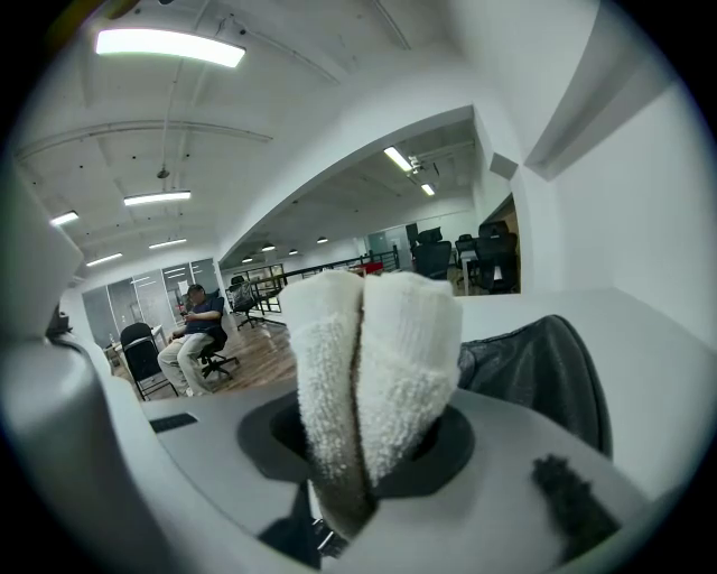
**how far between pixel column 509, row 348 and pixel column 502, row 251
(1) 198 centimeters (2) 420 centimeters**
(1)

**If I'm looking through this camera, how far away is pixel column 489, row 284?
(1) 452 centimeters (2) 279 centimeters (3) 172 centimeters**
(3)

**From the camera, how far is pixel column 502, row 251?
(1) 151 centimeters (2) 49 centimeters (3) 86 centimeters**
(1)

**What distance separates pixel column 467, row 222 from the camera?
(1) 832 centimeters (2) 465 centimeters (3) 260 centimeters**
(2)

